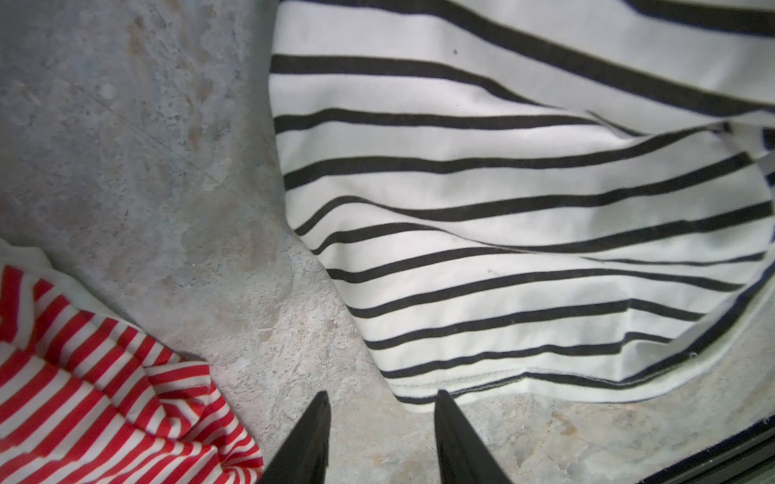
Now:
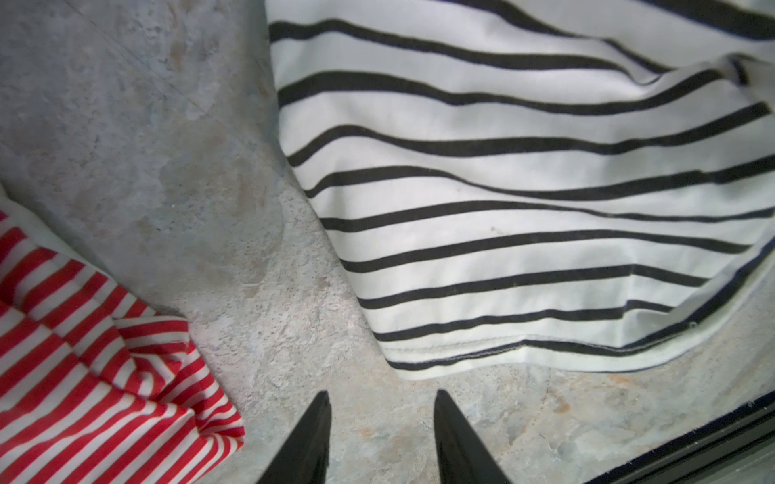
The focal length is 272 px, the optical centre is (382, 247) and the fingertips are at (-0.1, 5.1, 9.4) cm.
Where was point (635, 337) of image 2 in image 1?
[634, 370]
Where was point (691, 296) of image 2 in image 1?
[690, 329]
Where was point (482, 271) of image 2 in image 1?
[481, 310]
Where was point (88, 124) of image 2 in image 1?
[119, 200]
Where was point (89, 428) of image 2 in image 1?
[125, 469]
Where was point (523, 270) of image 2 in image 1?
[521, 308]
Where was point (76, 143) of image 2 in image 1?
[108, 217]
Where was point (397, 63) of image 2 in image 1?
[390, 141]
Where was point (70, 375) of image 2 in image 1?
[109, 425]
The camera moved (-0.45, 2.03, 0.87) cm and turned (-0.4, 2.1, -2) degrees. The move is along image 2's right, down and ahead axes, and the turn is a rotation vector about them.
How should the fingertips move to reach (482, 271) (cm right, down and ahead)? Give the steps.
Match in image 1: (481, 310)
Lens distortion: small
With the camera's turn undone = (481, 310) rotated by (0.4, -2.1, 2) degrees = (468, 310)
Shift in y = 310 - 271 = 39 px
Pixels from centre = 310 - 247 = 63 px
Depth = (focal length * move down - pixels from centre * move ahead) / shift = (272 * 2.03 - 63 * 0.87) / 39 = (552.16 - 54.81) / 39 = 497.35 / 39 = 12.8 cm
Right of the camera = (x - centre x) * depth / focal length = (482 - 382) * 12.8 / 272 = 4.7 cm
Down from the camera = (y - centre y) * depth / focal length = (271 - 247) * 12.8 / 272 = 1.1 cm
Offset = (right, down, depth) - fingertips = (4.7, 1.1, 12.8) - (-0.1, 5.1, 9.4) = (4.8, -4.0, 3.4) cm
Is that point where the fingertips would close? no
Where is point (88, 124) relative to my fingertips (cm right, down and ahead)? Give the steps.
Match in image 1: (119, 200)
Lens distortion: small
With the camera's turn undone = (119, 200) rotated by (0.4, -2.1, 2) degrees = (101, 187)
Shift in y = 187 - 124 = 63 px
Pixels from centre = 187 - 247 = -60 px
Depth = (focal length * move down - pixels from centre * move ahead) / shift = (272 * 2.03 - (-60) * 0.87) / 63 = (552.16 - (-52.2)) / 63 = 604.36 / 63 = 9.6 cm
Right of the camera: about -10.4 cm
Down from the camera: about -4.1 cm
Offset = (right, down, depth) - fingertips = (-10.4, -4.1, 9.6) - (-0.1, 5.1, 9.4) = (-10.3, -9.2, 0.2) cm
Is that point where the fingertips would close? no
